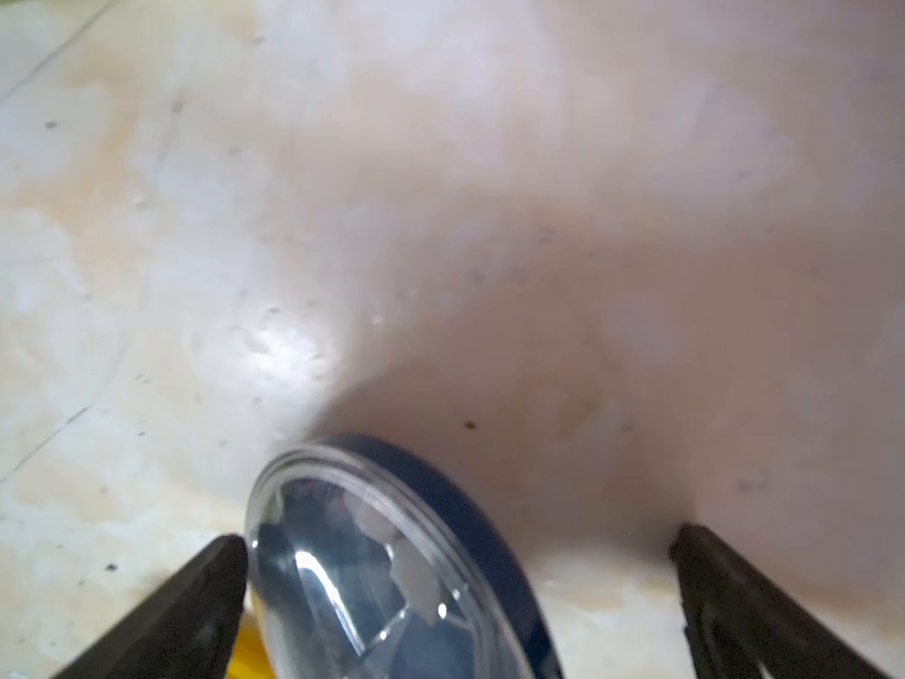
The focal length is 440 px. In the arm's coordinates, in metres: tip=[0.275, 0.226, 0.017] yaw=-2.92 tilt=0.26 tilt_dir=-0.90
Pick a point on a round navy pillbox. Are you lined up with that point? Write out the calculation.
Round navy pillbox: pixel (402, 581)
Where the gripper would land: (459, 571)
Offset right in the picture ≈ -0.009 m
Offset up in the picture ≈ 0.005 m (measured in the arm's xy plane; from this camera angle, the point appears below the landing spot)
Picture right, in the arm's axes = (cos(yaw), sin(yaw)) = (cos(-2.92), sin(-2.92)) = (-0.976, -0.220)
Picture up, in the arm's axes = (-sin(yaw), cos(yaw)) = (0.220, -0.976)
Move = offset right × picture right + offset up × picture up = -0.009 × (-0.976, -0.220) + 0.005 × (0.220, -0.976) = (0.010, -0.003) m
Target = tip + move = (0.275, 0.226) + (0.010, -0.003) = (0.285, 0.223) m
Distance to move = √(0.010² + (-0.003)²) = 0.010 m
Lined up (within 0.02 m)? 0.010 < 0.02, so yes
